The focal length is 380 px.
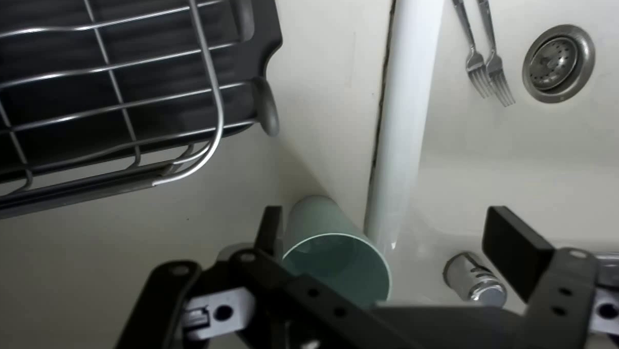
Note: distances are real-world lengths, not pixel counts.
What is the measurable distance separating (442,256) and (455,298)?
0.06m

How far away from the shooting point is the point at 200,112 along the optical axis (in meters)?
0.32

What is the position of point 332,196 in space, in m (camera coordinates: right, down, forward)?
(0.024, 0.022, 0.387)

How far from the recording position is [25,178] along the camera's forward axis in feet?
1.04

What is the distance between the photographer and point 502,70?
543 millimetres

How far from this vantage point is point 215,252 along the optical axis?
0.39m

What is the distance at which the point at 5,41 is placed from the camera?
0.910 feet

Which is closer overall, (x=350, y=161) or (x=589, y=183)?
(x=350, y=161)

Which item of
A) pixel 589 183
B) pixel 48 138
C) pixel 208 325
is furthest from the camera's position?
pixel 589 183

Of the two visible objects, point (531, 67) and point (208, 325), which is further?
point (531, 67)

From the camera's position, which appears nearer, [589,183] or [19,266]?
[19,266]

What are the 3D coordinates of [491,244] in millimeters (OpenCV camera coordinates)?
(75, 29, 154)

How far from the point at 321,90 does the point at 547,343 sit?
1.005 ft

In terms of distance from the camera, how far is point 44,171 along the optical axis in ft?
1.03

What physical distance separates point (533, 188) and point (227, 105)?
513mm

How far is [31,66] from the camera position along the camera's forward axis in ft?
0.94

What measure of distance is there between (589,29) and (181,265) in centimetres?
66.6

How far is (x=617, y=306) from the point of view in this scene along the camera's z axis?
11.0cm

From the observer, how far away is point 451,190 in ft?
1.88

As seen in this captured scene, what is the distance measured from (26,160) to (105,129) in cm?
7.0

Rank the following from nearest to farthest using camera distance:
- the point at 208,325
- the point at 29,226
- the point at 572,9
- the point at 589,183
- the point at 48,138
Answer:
the point at 208,325 → the point at 48,138 → the point at 29,226 → the point at 572,9 → the point at 589,183

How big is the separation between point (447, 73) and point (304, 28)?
0.28 metres

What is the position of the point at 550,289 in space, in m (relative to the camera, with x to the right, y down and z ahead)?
(0.060, 0.028, 0.092)
